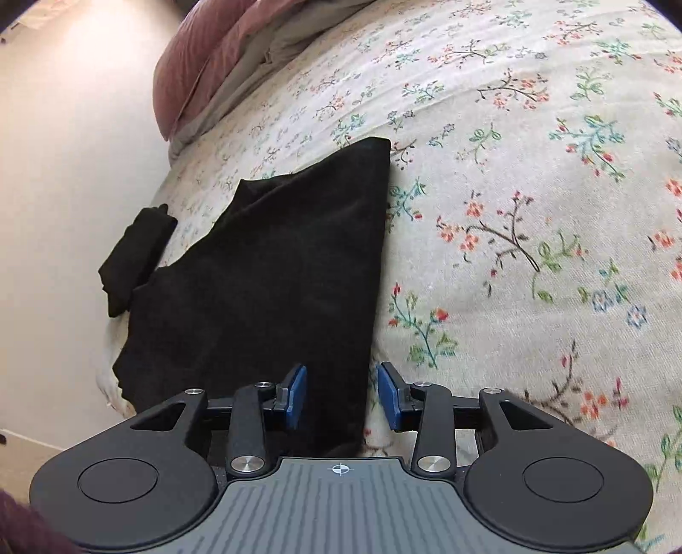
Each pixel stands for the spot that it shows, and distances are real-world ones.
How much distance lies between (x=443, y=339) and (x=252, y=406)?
9.0 centimetres

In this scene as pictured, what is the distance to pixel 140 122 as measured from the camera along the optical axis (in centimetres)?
138.9

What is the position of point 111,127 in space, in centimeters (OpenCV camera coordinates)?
(-130.2, -94.3, 124.8)

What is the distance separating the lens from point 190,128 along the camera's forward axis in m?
0.872

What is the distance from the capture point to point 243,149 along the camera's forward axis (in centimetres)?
46.8

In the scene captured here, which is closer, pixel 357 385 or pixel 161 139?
pixel 357 385

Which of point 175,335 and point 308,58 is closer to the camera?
point 175,335

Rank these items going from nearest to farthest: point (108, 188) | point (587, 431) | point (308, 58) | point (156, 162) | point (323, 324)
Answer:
point (587, 431) → point (323, 324) → point (308, 58) → point (108, 188) → point (156, 162)

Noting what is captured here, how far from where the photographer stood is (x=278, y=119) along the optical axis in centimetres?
41.4

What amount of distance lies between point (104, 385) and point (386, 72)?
88.9 cm

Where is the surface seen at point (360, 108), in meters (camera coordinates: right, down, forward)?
(0.016, -0.178, 0.266)

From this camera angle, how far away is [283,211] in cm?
24.4

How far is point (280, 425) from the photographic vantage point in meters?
0.093

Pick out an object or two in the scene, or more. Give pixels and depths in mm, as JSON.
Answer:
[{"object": "floral sheet", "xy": [532, 212], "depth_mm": 126}]

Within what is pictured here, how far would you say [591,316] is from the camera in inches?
3.72

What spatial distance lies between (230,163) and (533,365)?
52.6 cm

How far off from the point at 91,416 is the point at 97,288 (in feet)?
2.081

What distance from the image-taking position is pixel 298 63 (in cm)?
50.4
